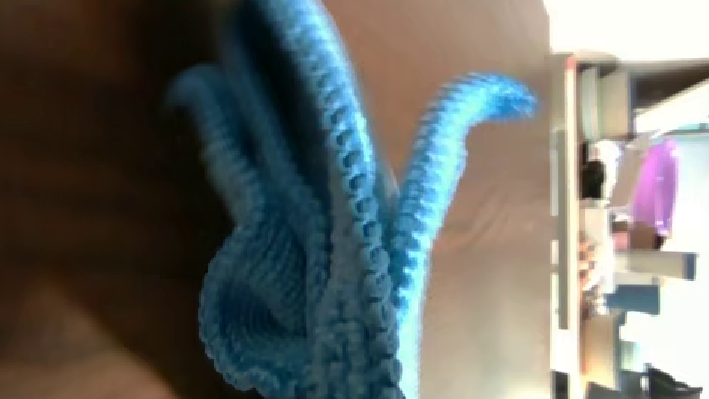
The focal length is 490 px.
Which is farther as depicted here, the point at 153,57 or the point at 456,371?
the point at 456,371

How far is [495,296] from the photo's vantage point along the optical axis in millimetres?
476

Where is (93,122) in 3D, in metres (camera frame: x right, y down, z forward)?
(-0.062, -0.018, 0.111)

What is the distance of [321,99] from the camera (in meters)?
0.094

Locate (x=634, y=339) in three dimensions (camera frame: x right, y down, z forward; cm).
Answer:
(72.5, 36.3, 132.0)

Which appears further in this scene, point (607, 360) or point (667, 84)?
point (667, 84)

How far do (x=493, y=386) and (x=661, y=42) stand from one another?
956 mm

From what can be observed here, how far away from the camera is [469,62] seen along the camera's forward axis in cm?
39.9

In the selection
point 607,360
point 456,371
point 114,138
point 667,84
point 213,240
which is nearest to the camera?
point 114,138

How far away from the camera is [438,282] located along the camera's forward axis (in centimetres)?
32.8

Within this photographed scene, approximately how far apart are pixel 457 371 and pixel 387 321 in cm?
32.1

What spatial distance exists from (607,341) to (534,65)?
725 mm

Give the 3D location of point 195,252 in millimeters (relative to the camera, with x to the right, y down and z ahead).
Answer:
(-47, 16, 140)

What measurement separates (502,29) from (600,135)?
0.846 m

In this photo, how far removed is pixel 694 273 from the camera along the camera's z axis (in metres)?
1.543

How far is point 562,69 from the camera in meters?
1.133

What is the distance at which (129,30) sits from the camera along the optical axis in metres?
0.119

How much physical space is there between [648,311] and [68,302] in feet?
5.576

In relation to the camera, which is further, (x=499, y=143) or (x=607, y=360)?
(x=607, y=360)

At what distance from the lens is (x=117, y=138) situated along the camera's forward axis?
0.382 ft

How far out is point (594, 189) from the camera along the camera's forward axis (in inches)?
48.32

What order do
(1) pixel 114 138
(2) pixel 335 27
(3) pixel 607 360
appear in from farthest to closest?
(3) pixel 607 360
(2) pixel 335 27
(1) pixel 114 138

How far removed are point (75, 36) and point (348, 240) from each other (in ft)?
0.264
